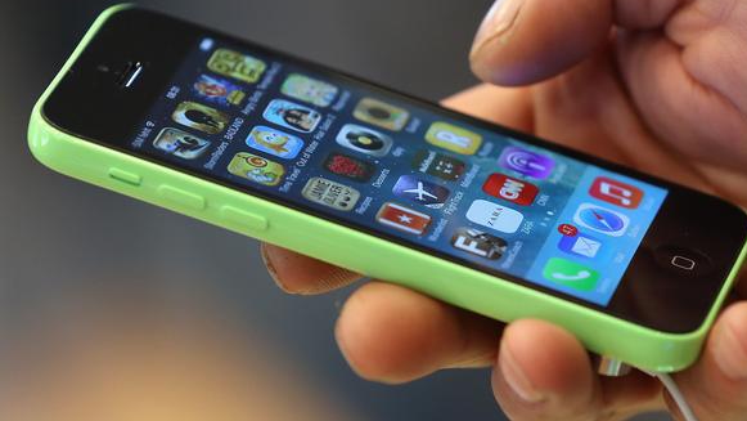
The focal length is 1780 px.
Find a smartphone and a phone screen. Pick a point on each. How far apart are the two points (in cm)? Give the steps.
Smartphone: pixel (394, 186), depth ~ 30.4 cm
Phone screen: pixel (399, 168), depth ~ 30.9 cm
Gap in the image plane ~ 0.3 cm
Depth gap = 30.9 - 30.4 = 0.5 cm
Distance = sqrt(gap in the image plane**2 + depth gap**2) = sqrt(0.3**2 + 0.5**2) = 0.6 cm
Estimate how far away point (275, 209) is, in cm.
29.3
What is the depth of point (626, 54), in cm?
34.3
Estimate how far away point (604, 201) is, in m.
0.308
